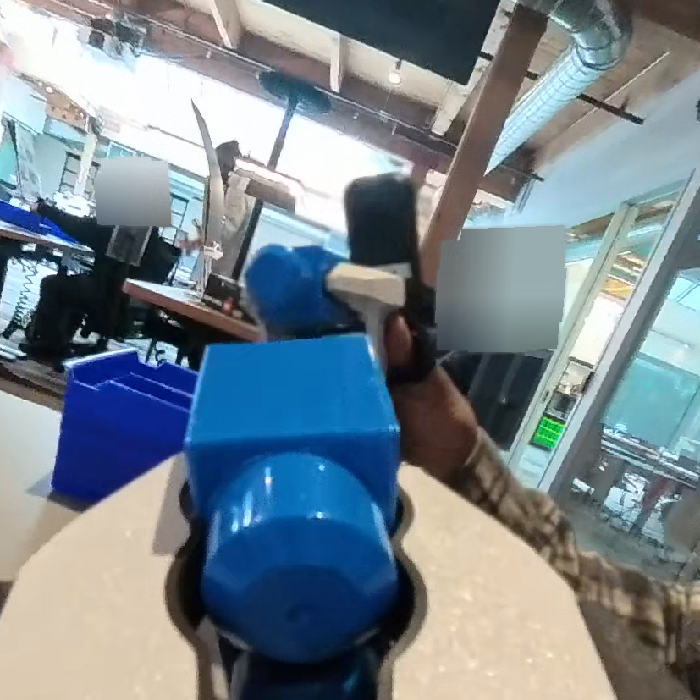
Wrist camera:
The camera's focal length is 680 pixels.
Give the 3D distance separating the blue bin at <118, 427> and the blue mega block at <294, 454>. 0.453 m
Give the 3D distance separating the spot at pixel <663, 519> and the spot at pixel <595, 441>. 0.932 m
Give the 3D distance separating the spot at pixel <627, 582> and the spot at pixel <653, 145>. 5.245 m
